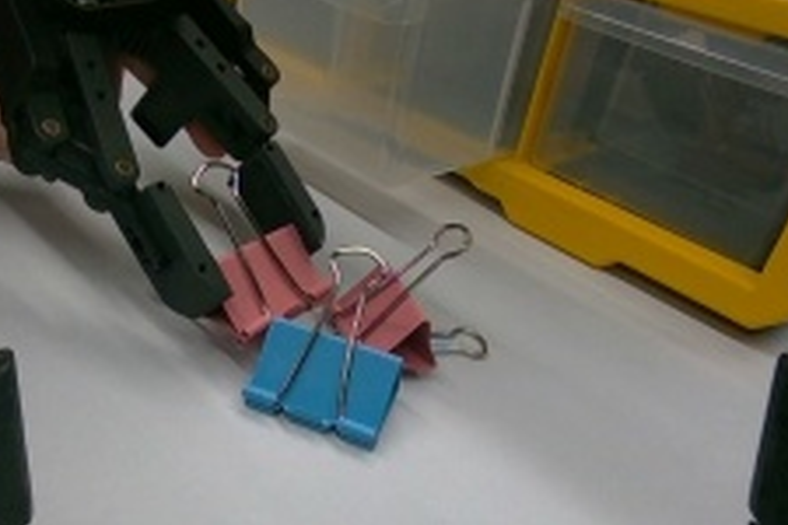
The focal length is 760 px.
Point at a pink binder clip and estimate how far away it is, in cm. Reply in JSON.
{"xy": [271, 274], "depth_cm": 24.5}
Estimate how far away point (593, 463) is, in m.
0.229
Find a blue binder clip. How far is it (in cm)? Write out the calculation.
Position in the image: (323, 383)
Edge pixels: (287, 319), (401, 363)
Size in pixels = √((401 − 287)² + (363 − 319)²) = 122 px
Real size ≈ 3.7 cm
Distance = focal length × real size / size in pixels = 760 × 3.7 / 122 = 23.0 cm
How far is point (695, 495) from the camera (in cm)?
22.3
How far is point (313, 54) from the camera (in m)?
0.322
